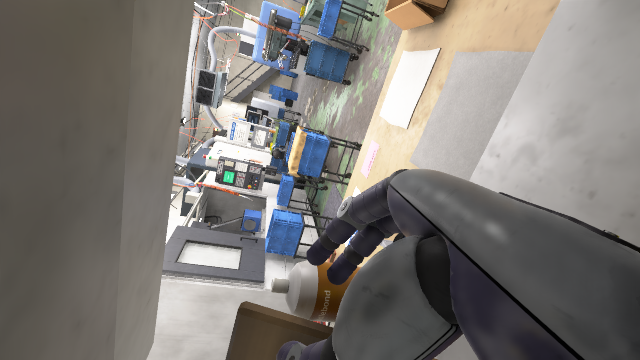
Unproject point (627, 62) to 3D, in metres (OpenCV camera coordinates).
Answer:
(0.235, -0.090, 0.208)

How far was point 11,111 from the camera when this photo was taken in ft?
0.426

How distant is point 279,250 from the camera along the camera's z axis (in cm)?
310.4

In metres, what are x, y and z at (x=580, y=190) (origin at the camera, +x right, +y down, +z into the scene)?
(0.211, 0.009, 0.220)

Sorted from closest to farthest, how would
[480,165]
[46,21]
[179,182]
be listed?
[46,21]
[480,165]
[179,182]

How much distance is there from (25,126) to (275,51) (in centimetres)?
516.6

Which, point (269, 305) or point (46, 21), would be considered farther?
point (269, 305)

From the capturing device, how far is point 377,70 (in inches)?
133.46

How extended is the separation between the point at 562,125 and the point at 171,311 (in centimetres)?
317.9

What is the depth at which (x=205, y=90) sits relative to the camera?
664.6 cm

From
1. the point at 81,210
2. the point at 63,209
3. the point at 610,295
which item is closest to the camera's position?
the point at 610,295

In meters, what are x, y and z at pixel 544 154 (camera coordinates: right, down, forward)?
(0.209, -0.024, 0.253)

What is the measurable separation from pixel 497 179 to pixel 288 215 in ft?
9.660

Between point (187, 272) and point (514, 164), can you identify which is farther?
point (187, 272)

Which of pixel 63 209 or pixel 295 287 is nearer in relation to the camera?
pixel 63 209

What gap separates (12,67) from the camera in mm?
126

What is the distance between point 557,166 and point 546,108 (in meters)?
0.060

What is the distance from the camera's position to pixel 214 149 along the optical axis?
234.89 inches

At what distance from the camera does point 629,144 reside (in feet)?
0.646

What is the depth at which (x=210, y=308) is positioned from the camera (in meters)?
2.682

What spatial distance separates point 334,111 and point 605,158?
4.936 metres

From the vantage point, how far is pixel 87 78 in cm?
17.9

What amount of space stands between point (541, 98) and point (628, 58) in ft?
0.207
